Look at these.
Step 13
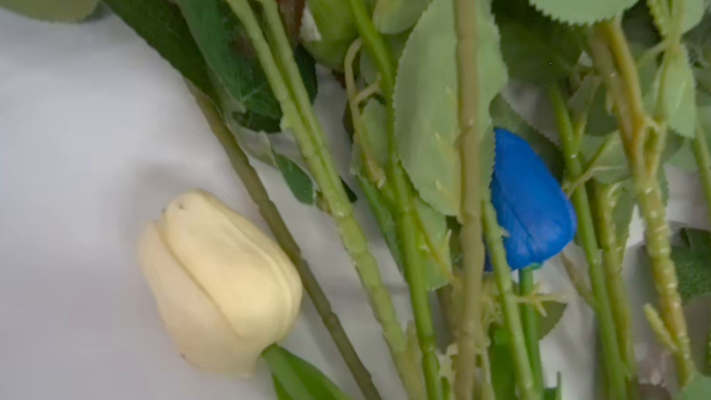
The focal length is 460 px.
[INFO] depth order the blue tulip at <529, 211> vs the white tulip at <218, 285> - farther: The blue tulip.
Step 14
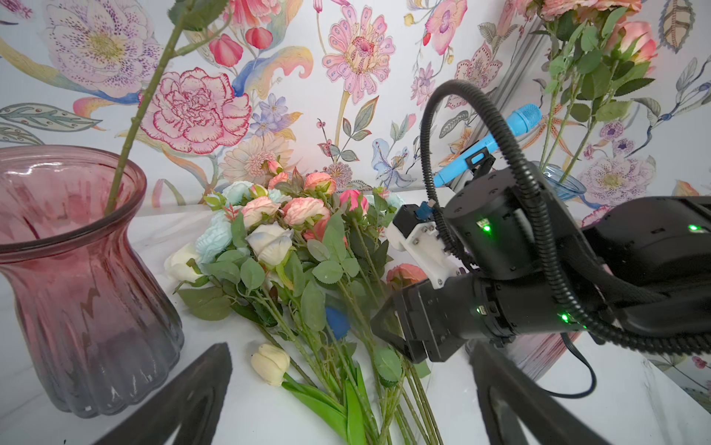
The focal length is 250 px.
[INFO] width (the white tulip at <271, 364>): 4.3 cm.
